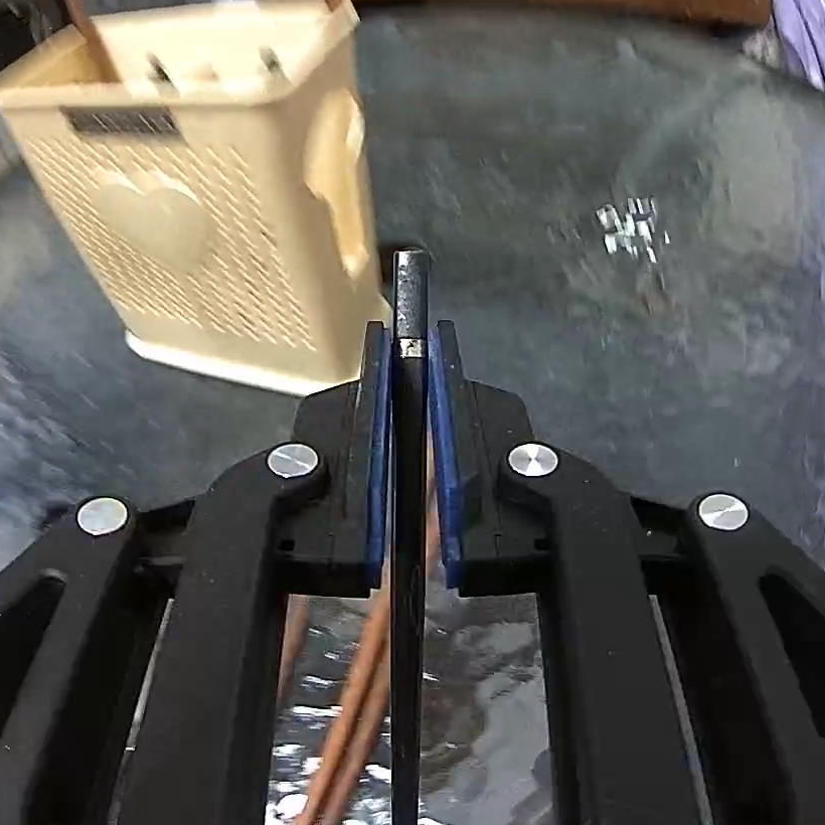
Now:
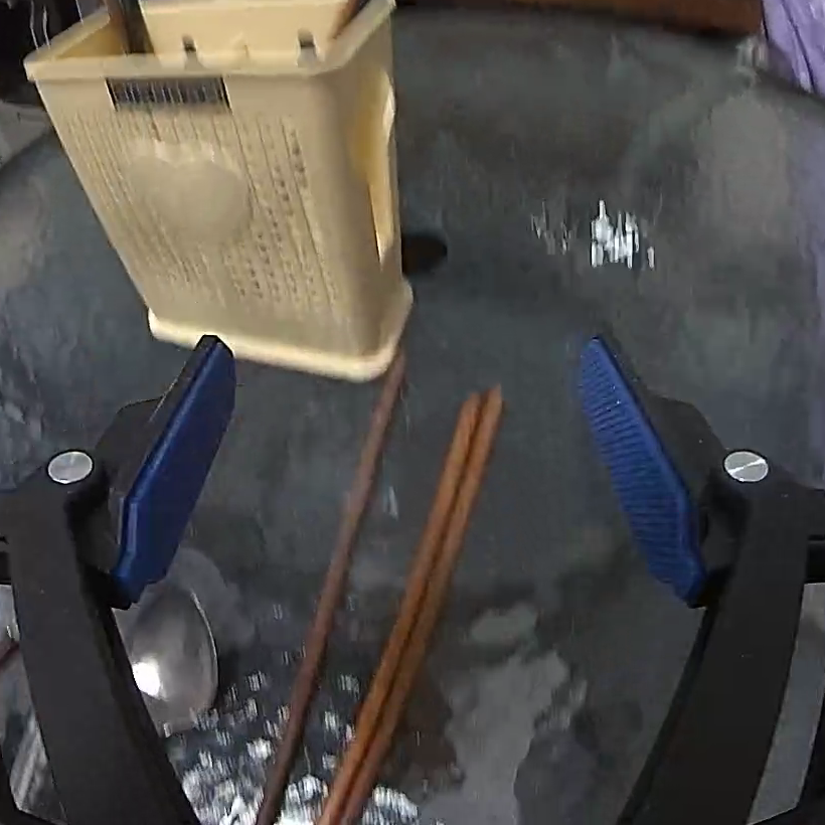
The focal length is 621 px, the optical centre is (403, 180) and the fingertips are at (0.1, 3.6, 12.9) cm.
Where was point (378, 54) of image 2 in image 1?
[338, 76]
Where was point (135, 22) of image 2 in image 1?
[99, 46]
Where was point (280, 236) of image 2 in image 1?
[242, 260]
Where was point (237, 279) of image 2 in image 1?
[207, 301]
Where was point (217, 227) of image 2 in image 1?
[182, 252]
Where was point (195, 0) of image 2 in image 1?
[167, 18]
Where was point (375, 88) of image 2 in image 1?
[337, 108]
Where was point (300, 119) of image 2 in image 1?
[250, 146]
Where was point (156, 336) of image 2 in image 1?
[136, 354]
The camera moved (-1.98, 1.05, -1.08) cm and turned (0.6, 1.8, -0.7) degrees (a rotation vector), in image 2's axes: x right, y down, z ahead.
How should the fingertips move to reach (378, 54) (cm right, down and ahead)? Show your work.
Match in image 1: (338, 76)
Lens distortion: small
Corrected for the turn = (338, 76) rotated by (-0.6, -1.8, 0.7) degrees = (320, 81)
Disparity in x = 320 - 378 = -58 px
Pixels from centre = 320 - 403 = -83 px
Depth = (focal length * move right - pixels from centre * move ahead) / disparity = (621 * (-1.98) - (-83) * (-1.08)) / (-58) = (-1229.58 - 89.64) / (-58) = -1319.22 / (-58) = 22.7 cm
Right of the camera = (x - centre x) * depth / focal length = (378 - 403) * 22.7 / 621 = -0.9 cm
Down from the camera = (y - centre y) * depth / focal length = (54 - 180) * 22.7 / 621 = -4.6 cm
Offset = (right, down, depth) - fingertips = (-0.9, -4.6, 22.7) - (0.1, 3.6, 12.9) = (-1.0, -8.2, 9.8) cm
Between the fingers? no
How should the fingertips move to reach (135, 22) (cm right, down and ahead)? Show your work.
Match in image 1: (99, 46)
Lens distortion: too large to triangulate
Depth by eye: about 26.7 cm
Right of the camera: about -12.7 cm
Down from the camera: about -7.4 cm
Offset = (right, down, depth) - fingertips = (-12.7, -7.4, 26.7) - (0.1, 3.6, 12.9) = (-12.8, -11.0, 13.8) cm
Between the fingers? no
